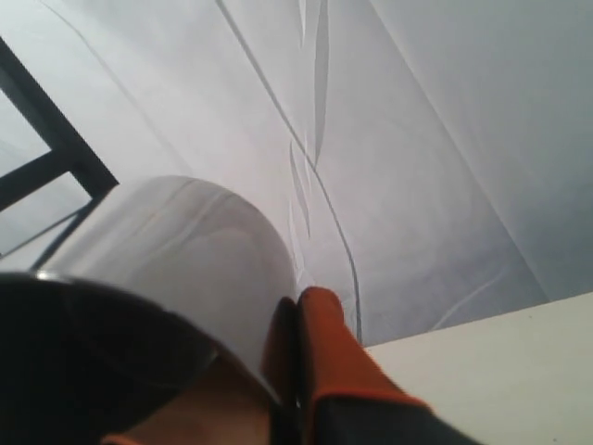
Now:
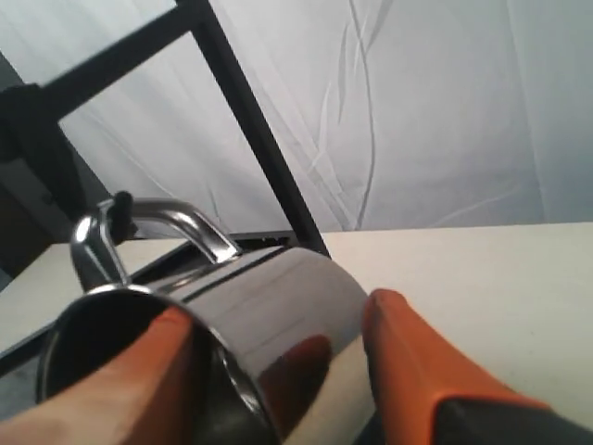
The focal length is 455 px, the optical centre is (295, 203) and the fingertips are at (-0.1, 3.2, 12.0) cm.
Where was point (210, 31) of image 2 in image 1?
[89, 169]
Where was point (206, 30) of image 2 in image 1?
[85, 168]
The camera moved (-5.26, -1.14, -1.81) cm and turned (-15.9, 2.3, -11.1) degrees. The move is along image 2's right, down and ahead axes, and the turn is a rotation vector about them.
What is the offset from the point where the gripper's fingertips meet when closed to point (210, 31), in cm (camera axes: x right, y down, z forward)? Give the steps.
Same point in image 1: (89, 169)
Lens distortion: small
Without the rotation = (89, 169) rotated by (15.9, -2.3, 11.1) degrees = (74, -12)
Disparity in x = 74 − 210 = -136 px
Pixels from centre = 74 − 295 = -221 px
Depth = (focal length × move right − pixels from centre × move ahead) ÷ disparity = (455 × (-5.26) − (-221) × (-1.81)) ÷ (-136) = (-2393.3 − 400.01) ÷ (-136) = -2793.31 ÷ (-136) = 20.5 cm
Right of the camera = (x − centre x) × depth ÷ focal length = (210 − 295) × 20.5 ÷ 455 = -3.8 cm
Down from the camera = (y − centre y) × depth ÷ focal length = (31 − 203) × 20.5 ÷ 455 = -7.7 cm
Offset = (right, down, depth) − fingertips = (-3.8, -7.7, 20.5) − (-0.1, 3.2, 12.0) = (-3.7, -10.9, 8.5) cm
Between the fingers? no
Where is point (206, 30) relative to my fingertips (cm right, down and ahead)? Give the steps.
Same point in image 1: (85, 168)
Lens distortion: small
Without the rotation = (85, 168) rotated by (15.9, -2.3, 11.1) degrees = (70, -14)
Disparity in x = 70 − 206 = -136 px
Pixels from centre = 70 − 295 = -225 px
Depth = (focal length × move right − pixels from centre × move ahead) ÷ disparity = (455 × (-5.26) − (-225) × (-1.81)) ÷ (-136) = (-2393.3 − 407.25) ÷ (-136) = -2800.55 ÷ (-136) = 20.6 cm
Right of the camera = (x − centre x) × depth ÷ focal length = (206 − 295) × 20.6 ÷ 455 = -4.0 cm
Down from the camera = (y − centre y) × depth ÷ focal length = (30 − 203) × 20.6 ÷ 455 = -7.8 cm
Offset = (right, down, depth) − fingertips = (-4.0, -7.8, 20.6) − (-0.1, 3.2, 12.0) = (-3.9, -11.0, 8.6) cm
Between the fingers? no
